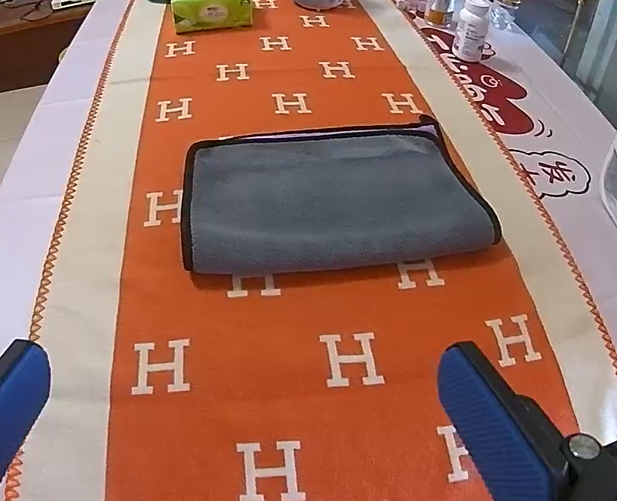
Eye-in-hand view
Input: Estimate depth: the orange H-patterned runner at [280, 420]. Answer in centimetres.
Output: 33.1cm
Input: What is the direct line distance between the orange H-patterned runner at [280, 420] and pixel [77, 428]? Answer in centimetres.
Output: 15.6cm
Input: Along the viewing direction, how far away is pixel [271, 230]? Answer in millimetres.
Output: 420mm
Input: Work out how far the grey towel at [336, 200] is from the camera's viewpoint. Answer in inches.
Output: 18.1in
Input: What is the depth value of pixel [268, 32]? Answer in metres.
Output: 0.716m
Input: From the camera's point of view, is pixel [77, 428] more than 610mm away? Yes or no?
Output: No
